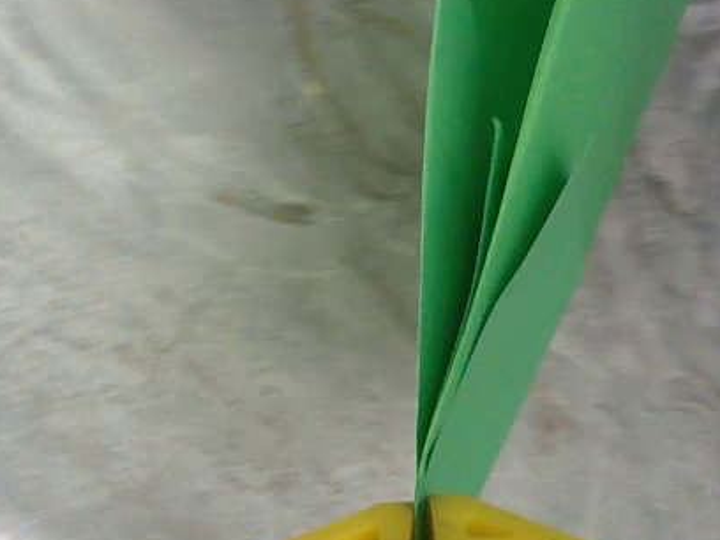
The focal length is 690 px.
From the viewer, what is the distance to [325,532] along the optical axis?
8.0cm

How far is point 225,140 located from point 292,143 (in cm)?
1.6

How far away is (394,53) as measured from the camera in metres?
0.174

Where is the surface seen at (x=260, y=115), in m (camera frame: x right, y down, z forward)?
(-0.023, -0.036, 0.163)

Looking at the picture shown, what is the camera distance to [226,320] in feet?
0.539

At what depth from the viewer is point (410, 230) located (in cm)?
17.9

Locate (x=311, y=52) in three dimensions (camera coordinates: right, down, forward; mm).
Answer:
(-11, -52, 166)

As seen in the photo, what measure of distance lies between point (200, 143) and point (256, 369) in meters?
0.054

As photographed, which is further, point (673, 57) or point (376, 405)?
point (673, 57)

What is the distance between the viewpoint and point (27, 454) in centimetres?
15.2

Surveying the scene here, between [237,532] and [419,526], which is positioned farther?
[237,532]

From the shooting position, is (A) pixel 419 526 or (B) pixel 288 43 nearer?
(A) pixel 419 526

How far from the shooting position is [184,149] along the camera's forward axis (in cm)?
15.8

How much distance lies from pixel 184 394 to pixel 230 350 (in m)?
0.014

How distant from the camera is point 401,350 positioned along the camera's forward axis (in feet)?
0.595

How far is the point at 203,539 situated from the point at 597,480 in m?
0.119

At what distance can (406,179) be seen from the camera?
0.178 m

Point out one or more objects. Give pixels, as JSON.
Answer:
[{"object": "paper plane", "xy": [537, 166]}]
